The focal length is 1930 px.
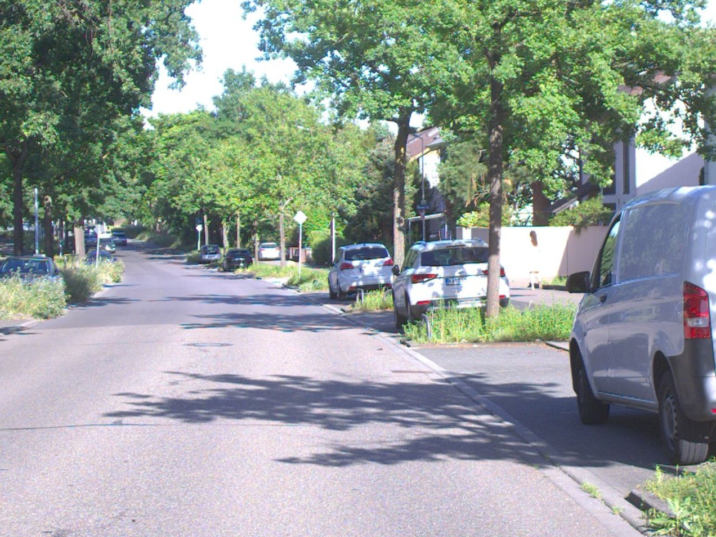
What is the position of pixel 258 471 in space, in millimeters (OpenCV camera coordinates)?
(-674, 1363, 13044)

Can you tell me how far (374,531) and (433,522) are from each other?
47cm

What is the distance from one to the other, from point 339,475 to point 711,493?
9.55 feet

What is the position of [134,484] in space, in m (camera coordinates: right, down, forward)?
(-1.43, 1.38, 12.35)

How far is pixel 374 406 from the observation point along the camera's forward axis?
60.8 ft

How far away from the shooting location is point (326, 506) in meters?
11.2

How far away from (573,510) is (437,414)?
6330 mm

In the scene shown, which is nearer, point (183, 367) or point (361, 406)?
point (361, 406)

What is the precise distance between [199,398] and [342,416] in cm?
244

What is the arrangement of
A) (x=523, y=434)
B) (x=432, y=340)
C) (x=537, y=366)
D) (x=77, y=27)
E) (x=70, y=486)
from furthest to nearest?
(x=77, y=27)
(x=432, y=340)
(x=537, y=366)
(x=523, y=434)
(x=70, y=486)

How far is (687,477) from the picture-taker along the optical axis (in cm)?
1254

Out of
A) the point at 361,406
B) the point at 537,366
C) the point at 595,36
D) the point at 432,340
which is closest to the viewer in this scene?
the point at 361,406

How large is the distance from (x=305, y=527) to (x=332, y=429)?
5768 mm

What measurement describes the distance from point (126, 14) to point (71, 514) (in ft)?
135

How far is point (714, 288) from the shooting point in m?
12.5

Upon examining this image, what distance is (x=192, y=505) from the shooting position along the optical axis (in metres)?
11.4

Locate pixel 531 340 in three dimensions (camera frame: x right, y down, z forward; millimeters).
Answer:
(2579, 1068, 28783)

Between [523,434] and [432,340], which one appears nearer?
[523,434]

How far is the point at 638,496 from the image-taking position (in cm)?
1178

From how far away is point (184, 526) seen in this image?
10.6m

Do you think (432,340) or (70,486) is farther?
(432,340)

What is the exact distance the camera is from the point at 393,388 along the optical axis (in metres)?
20.9

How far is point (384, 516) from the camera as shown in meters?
10.9
